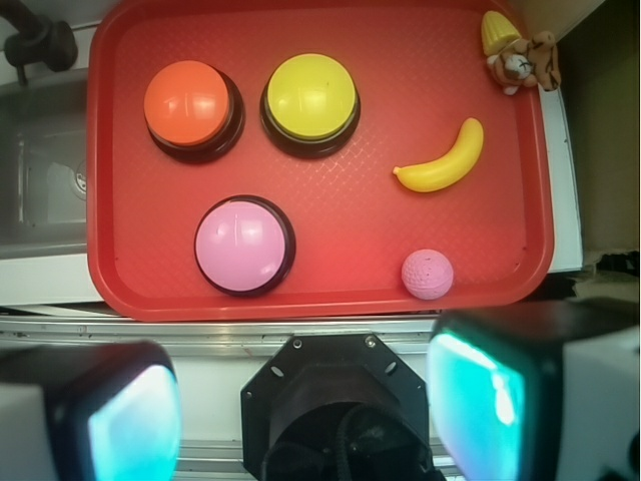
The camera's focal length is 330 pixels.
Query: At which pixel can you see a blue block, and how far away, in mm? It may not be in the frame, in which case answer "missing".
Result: missing
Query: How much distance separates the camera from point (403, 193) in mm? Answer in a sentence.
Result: That's 292 mm.
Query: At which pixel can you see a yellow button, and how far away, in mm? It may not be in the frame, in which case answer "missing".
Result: (311, 97), 254 mm
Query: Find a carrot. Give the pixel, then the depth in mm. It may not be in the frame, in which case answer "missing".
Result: missing
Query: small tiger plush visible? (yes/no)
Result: Yes.
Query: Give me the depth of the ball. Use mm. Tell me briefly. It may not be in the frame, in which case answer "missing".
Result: Around 261 mm.
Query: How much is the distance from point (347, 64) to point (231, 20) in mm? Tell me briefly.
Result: Straight line: 115 mm.
